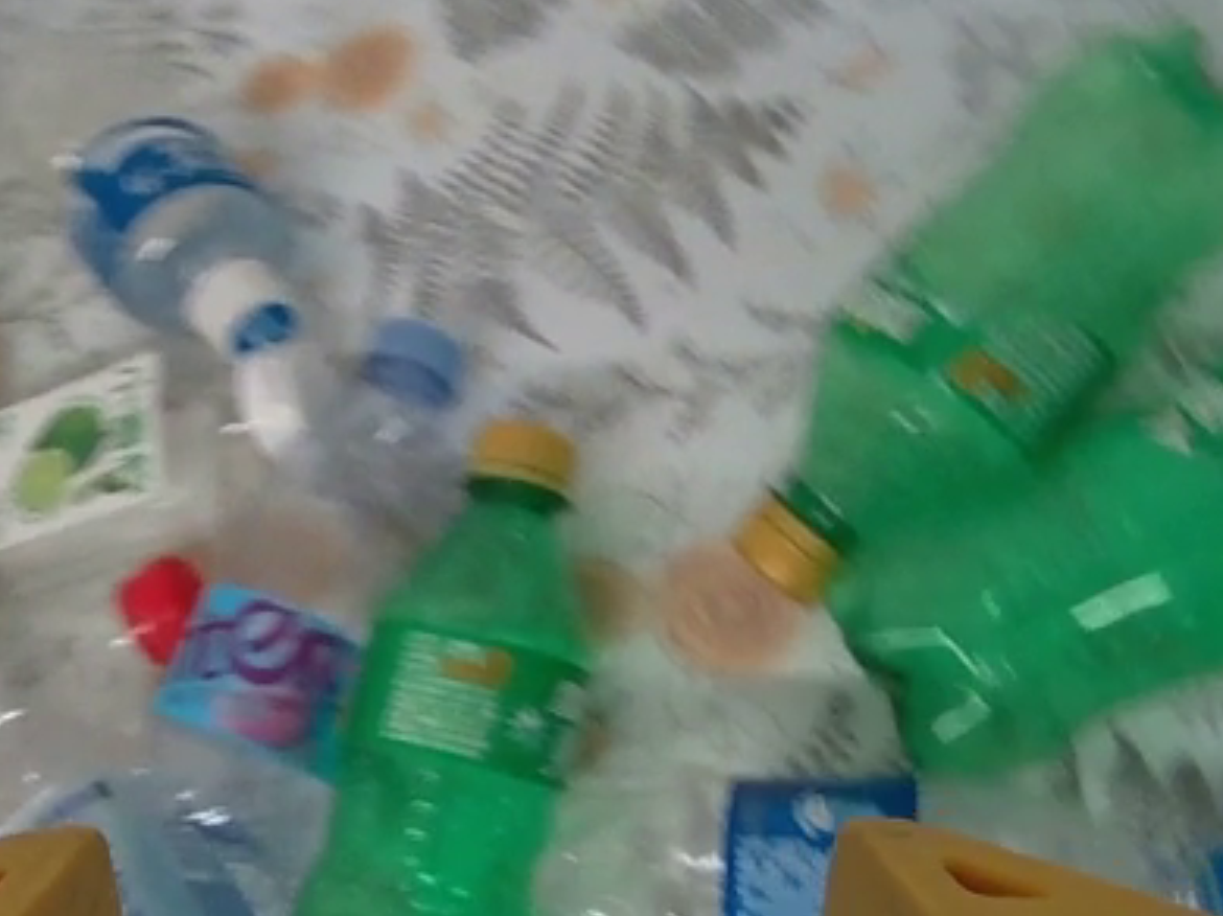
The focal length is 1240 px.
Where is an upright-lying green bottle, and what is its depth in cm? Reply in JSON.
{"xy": [446, 757], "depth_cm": 29.8}
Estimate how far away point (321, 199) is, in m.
0.456
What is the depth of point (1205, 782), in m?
0.282
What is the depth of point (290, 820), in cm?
32.9
